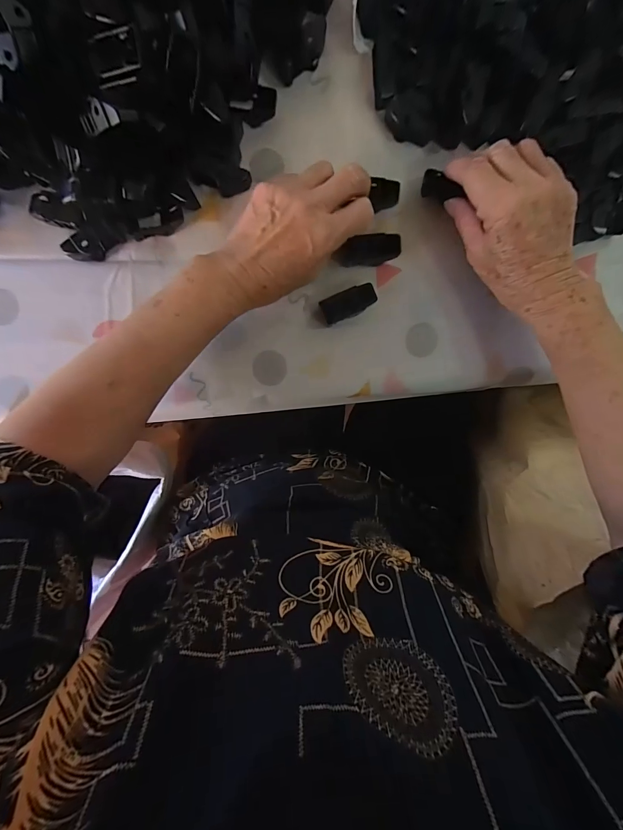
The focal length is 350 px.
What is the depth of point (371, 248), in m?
0.314
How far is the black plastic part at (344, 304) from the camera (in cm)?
32.2
